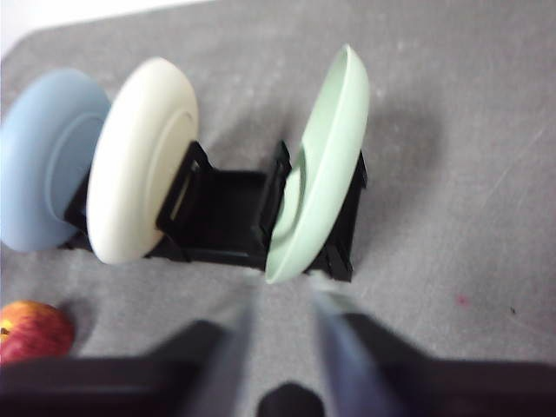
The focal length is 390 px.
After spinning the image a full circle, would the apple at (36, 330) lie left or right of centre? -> left
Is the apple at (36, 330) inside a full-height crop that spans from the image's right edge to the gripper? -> no
